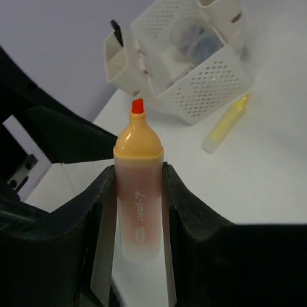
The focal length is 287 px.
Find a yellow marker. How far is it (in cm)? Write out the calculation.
Position in the image: (225, 124)
Edges: (205, 150), (248, 96)
Size in the image = sqrt((248 - 205)**2 + (150 - 96)**2) = 69 px
True size ~ 10.3 cm
Distance from the camera = focal length * true size / size in the image = 287 * 10.3 / 69 = 42.8 cm
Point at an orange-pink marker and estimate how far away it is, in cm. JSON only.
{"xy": [138, 199], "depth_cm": 14.3}
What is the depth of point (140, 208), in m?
0.146
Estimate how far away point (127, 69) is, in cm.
40.0
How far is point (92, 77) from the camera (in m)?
0.624
